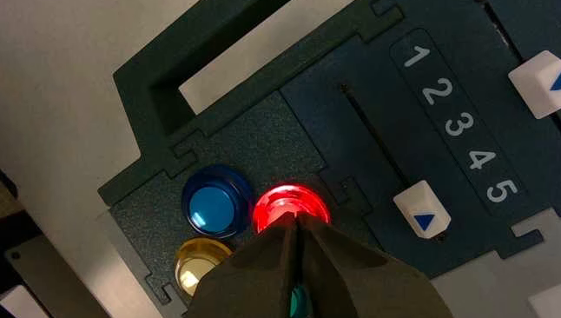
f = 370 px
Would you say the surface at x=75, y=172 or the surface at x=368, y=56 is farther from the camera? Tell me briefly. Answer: The surface at x=75, y=172, it's more distant.
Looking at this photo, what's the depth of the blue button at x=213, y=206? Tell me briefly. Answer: Depth: 0.153 m.
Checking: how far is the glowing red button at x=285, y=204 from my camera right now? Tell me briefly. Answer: 0.147 m from the camera.
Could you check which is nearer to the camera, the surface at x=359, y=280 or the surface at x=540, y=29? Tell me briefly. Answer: That's the surface at x=359, y=280.
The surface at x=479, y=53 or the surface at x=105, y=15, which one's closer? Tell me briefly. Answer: It looks like the surface at x=479, y=53 is nearer.
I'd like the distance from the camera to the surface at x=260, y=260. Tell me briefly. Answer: About 0.093 m.
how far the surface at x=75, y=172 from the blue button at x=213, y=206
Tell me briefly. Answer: Looks like 0.175 m.
